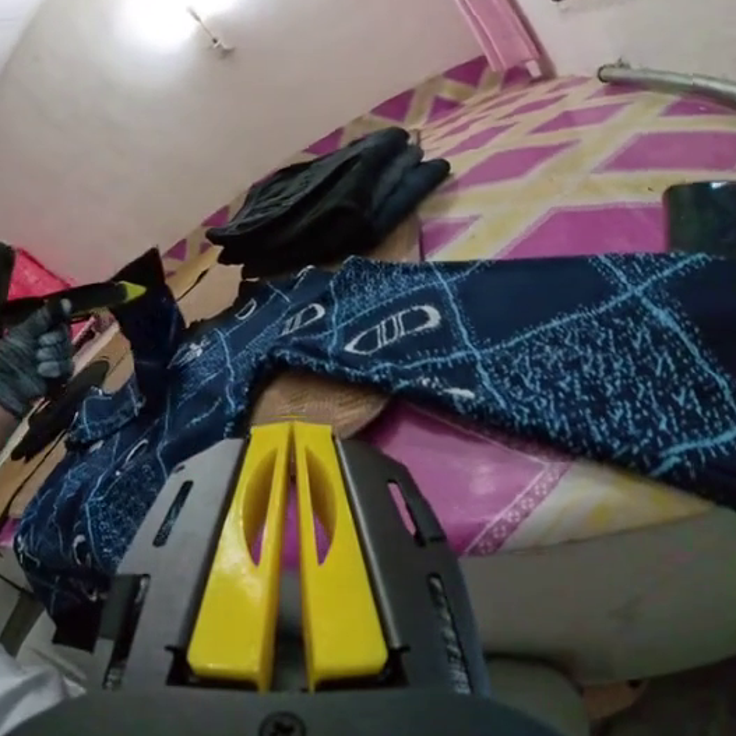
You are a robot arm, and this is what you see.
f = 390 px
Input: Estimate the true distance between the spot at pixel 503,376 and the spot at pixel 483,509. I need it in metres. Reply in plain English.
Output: Best guess: 0.089 meters.
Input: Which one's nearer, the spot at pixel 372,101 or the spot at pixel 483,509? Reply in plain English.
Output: The spot at pixel 483,509 is nearer the lens.
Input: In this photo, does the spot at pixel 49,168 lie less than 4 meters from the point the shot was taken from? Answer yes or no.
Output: Yes.
